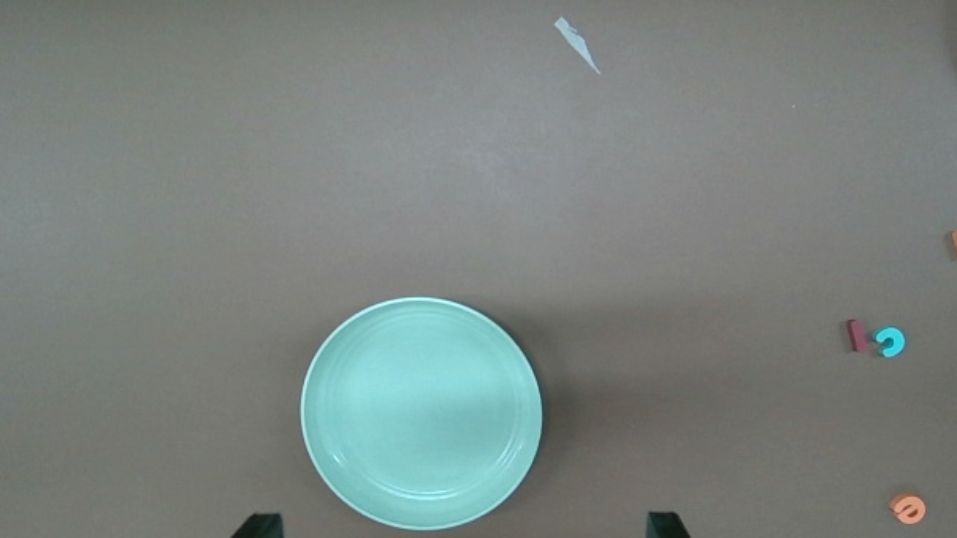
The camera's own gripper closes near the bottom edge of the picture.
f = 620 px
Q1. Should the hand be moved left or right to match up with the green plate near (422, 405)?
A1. Left

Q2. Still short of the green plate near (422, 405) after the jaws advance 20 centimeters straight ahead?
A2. Yes

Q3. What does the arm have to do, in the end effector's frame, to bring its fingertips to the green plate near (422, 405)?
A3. 6.1 centimeters left / 6.3 centimeters down / 35.2 centimeters forward

